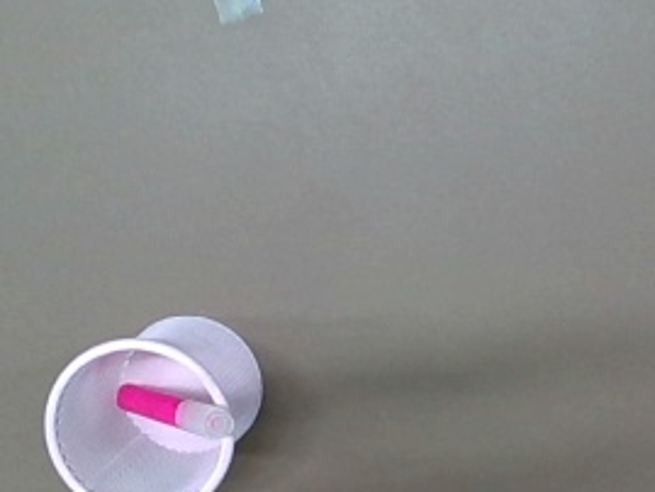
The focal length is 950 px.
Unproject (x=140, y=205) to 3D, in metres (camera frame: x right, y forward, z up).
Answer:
(-0.103, 0.544, 0.021)

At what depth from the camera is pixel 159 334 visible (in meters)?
0.521

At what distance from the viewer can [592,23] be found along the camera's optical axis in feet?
1.654

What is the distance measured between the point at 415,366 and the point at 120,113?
0.699 feet

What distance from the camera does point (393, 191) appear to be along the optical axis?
20.72 inches

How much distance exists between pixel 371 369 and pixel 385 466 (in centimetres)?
5.9

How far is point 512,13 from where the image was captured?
0.509 meters

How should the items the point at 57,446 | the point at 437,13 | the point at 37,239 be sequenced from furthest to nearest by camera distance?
the point at 37,239 > the point at 437,13 > the point at 57,446

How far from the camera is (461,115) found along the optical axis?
0.518m

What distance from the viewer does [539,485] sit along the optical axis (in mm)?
531

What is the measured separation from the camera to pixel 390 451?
54.0 cm

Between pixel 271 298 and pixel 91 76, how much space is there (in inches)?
6.03

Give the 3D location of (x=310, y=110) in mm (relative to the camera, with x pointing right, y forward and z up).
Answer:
(-8, 528, 72)

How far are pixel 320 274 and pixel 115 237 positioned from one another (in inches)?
4.57

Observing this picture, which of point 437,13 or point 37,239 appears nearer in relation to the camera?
point 437,13

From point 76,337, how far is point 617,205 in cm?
31.4

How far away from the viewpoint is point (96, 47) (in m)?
0.539

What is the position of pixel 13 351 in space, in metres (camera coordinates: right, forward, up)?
(-0.179, 0.562, -0.062)

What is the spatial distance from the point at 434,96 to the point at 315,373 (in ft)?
0.553

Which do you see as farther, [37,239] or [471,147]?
[37,239]

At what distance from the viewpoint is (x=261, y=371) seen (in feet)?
1.791

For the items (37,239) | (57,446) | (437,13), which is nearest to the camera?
(57,446)
